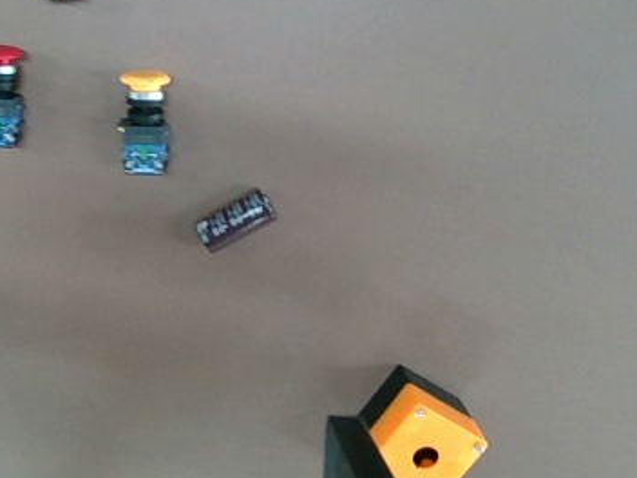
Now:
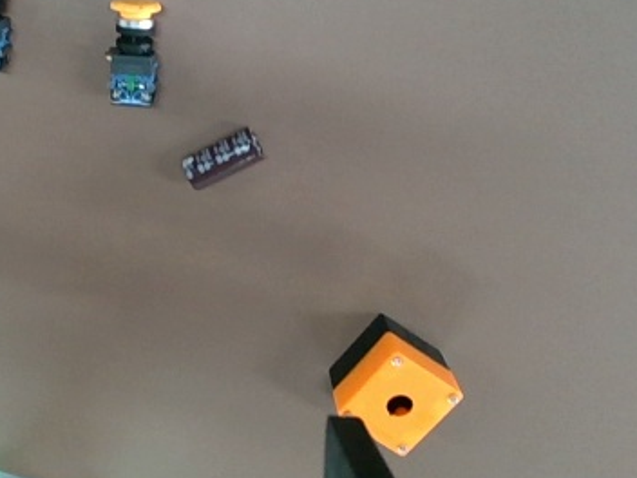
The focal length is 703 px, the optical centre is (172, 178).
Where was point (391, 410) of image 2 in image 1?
[417, 462]
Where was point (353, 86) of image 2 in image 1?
[359, 144]
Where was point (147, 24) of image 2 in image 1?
[157, 95]
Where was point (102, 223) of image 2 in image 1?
[119, 290]
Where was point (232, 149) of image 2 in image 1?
[245, 211]
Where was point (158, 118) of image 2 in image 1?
[171, 185]
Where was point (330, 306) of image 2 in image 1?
[348, 361]
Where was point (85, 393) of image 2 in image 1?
[108, 462]
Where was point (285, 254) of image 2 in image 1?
[301, 311]
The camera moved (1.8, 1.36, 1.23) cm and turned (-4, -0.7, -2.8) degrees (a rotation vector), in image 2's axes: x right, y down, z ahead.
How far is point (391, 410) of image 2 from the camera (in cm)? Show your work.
In image 1: (417, 462)
Lens distortion: small
Corrected for the turn = (417, 462) rotated by (4, 0.7, 2.8) degrees = (408, 419)
Shift in x = 408 − 391 = 17 px
Pixels from centre = 408 − 172 = 236 px
Depth = (focal length × move right − pixels from centre × move ahead) / shift = (703 × 1.8 − 236 × 1.23) / 17 = (1265.4 − 290.28) / 17 = 975.12 / 17 = 57.4 cm
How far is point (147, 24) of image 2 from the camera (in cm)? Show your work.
In image 1: (157, 95)
Lens distortion: small
Corrected for the turn = (157, 95) rotated by (4, 0.7, 2.8) degrees = (171, 44)
Shift in x = 171 − 147 = 24 px
Pixels from centre = 171 − 172 = -1 px
Depth = (focal length × move right − pixels from centre × move ahead) / shift = (703 × 1.8 − (-1) × 1.23) / 24 = (1265.4 − (-1.23)) / 24 = 1266.63 / 24 = 52.8 cm
